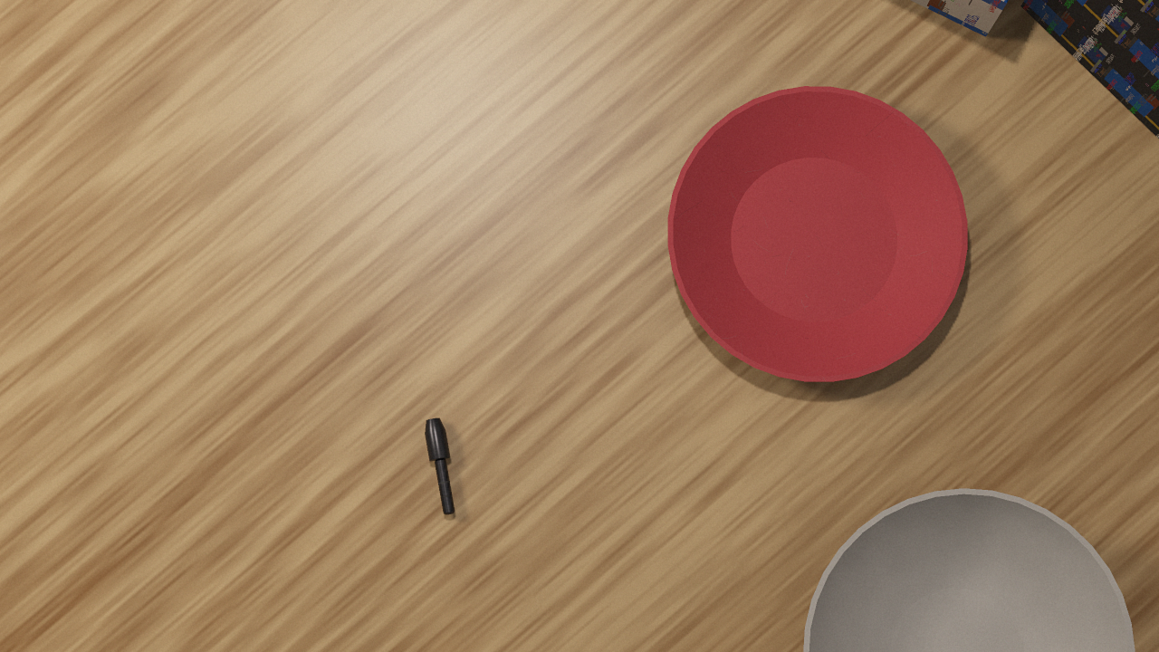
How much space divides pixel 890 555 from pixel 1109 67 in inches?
11.34

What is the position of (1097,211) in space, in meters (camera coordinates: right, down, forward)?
(0.283, -0.063, 1.419)

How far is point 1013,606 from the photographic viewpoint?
1.384 metres

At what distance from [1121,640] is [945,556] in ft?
0.334

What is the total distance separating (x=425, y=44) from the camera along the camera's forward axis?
1.431 meters

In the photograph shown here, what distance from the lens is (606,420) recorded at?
1.402 metres

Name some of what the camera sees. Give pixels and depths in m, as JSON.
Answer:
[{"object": "plate", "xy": [817, 234], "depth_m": 1.413}]

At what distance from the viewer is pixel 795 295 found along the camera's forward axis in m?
1.408

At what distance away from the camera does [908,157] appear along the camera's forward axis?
140.6 centimetres

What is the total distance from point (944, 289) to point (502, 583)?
0.933 ft

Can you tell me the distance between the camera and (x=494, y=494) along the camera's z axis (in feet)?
4.581

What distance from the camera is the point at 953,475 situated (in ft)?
4.588

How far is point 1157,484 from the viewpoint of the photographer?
1.398 metres

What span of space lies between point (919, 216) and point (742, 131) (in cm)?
10.6

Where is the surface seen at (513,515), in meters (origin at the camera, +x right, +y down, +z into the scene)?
(-0.035, 0.102, 1.395)
